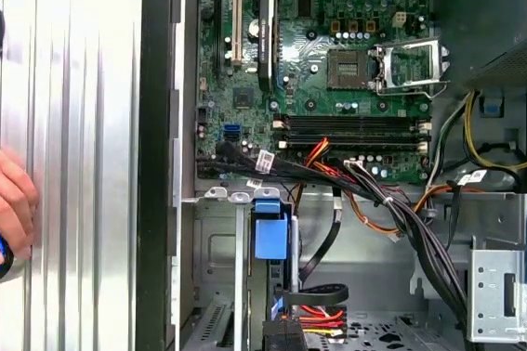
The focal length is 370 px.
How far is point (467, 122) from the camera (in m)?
0.361
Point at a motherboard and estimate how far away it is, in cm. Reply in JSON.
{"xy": [309, 55], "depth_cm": 38.7}
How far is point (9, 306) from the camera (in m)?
0.411
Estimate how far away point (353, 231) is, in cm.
40.1
